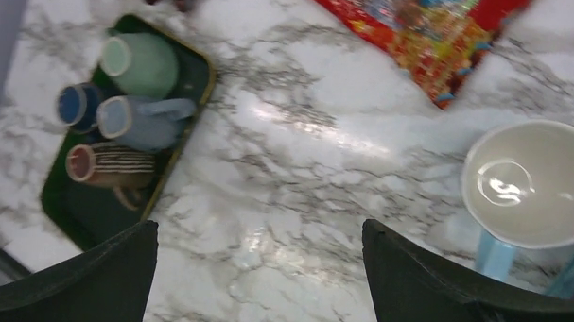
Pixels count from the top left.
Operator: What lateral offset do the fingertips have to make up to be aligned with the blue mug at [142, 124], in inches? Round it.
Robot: 5 in to the left
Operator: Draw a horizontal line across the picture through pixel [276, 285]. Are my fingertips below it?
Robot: no
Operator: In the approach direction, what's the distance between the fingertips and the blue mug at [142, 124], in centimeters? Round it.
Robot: 22 cm
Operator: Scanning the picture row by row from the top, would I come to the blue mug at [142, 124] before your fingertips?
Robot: yes
